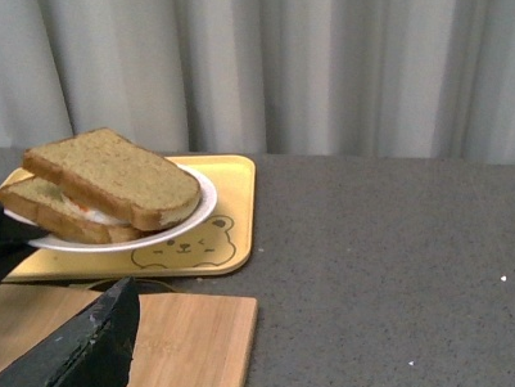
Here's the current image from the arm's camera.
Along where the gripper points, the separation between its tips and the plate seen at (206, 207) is 14 inches.
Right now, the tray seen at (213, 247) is 18 inches from the gripper tips.
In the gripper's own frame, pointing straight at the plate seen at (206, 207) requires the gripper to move down.
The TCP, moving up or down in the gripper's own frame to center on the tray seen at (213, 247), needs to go 10 inches down.
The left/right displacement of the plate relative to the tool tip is 4 inches left.
